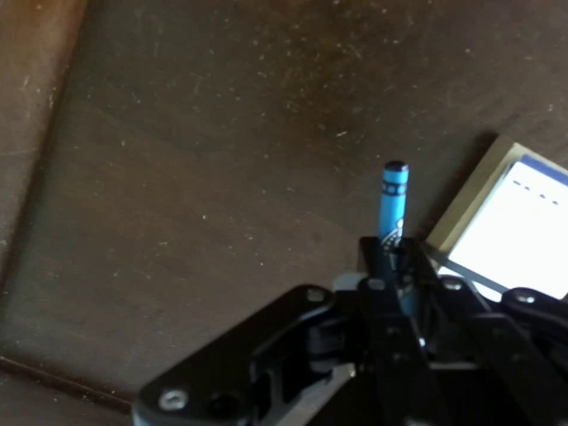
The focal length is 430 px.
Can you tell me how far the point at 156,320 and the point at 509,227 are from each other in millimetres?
206

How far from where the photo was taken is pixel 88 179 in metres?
0.232

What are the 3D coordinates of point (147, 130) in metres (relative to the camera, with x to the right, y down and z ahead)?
(-0.068, -0.041, 0.221)

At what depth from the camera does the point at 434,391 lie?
0.249 feet

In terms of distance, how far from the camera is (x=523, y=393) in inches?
2.96

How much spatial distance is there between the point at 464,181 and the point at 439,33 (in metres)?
0.076

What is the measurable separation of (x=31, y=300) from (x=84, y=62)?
14.4 cm

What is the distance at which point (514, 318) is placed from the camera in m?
0.112

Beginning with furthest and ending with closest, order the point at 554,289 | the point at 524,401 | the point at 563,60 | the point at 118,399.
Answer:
the point at 118,399, the point at 554,289, the point at 563,60, the point at 524,401

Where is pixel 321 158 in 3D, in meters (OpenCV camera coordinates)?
(0.020, -0.028, 0.224)

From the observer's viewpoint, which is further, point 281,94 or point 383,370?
point 281,94

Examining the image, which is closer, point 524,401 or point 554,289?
point 524,401

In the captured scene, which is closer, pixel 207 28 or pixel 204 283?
pixel 207 28

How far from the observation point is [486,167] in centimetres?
21.4

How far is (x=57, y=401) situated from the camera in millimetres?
278

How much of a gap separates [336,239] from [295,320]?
137mm

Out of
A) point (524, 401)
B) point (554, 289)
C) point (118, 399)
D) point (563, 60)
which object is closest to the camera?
point (524, 401)

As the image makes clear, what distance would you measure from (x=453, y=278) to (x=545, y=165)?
11.0cm

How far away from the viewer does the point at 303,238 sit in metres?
0.242

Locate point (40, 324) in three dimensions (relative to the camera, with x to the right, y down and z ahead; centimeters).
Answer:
(-14.6, 6.7, 27.0)

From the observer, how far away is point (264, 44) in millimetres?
203

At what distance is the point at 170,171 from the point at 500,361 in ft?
0.602

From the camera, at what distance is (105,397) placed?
0.952 feet
